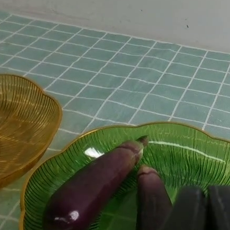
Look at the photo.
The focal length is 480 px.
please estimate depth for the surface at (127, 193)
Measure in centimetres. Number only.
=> 51.8
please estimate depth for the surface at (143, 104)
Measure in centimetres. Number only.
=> 67.2
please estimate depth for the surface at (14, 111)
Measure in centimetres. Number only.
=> 63.3
